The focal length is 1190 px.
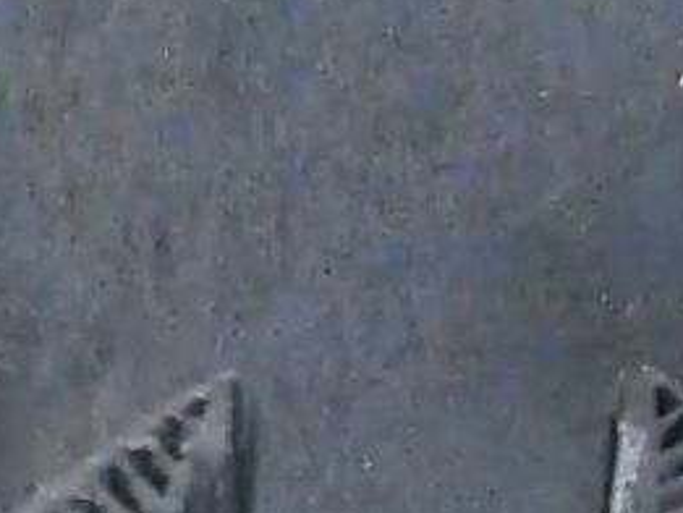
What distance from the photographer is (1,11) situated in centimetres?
20.1

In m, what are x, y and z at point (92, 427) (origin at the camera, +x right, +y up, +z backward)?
(-0.040, -0.027, -0.189)

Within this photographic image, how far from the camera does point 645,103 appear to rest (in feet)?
0.62

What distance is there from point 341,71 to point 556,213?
4.2cm

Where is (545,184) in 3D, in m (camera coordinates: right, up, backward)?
(0.033, 0.011, -0.189)

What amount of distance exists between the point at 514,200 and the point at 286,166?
0.122 ft

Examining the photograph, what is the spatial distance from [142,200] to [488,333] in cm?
6.0

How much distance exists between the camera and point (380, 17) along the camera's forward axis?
0.20 m

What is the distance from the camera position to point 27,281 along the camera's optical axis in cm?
19.3

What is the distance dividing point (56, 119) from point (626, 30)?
0.310 feet

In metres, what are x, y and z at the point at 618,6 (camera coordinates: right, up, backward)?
(0.045, 0.040, -0.192)

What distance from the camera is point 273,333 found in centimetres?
18.9

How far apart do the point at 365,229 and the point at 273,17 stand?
0.127 ft

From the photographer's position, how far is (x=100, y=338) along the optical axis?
191mm

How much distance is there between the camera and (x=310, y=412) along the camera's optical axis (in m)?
0.19

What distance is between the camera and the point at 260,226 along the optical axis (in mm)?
192

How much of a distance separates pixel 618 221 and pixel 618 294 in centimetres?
1.2

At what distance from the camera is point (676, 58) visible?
19.0cm
